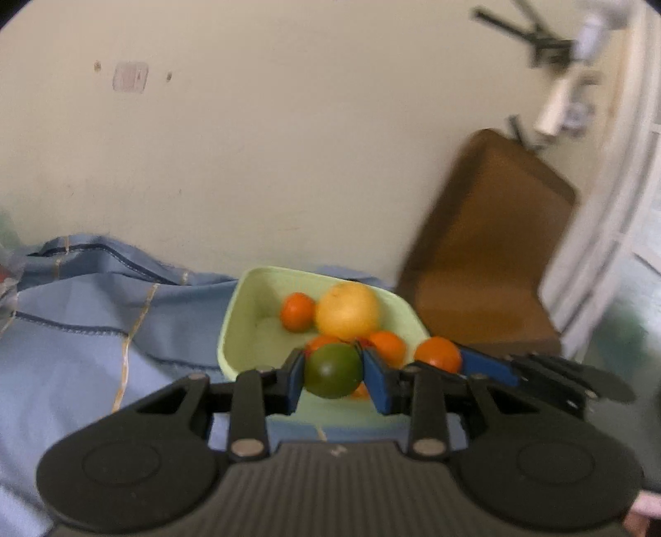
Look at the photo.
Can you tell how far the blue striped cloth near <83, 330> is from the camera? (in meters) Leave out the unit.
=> 0.197
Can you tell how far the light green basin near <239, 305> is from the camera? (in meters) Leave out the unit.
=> 0.249
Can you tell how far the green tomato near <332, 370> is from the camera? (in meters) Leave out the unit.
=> 0.146
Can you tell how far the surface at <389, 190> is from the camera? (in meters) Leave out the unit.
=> 0.339
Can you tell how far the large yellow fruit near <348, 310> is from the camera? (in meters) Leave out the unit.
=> 0.278
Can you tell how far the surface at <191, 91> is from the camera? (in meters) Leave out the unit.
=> 0.213
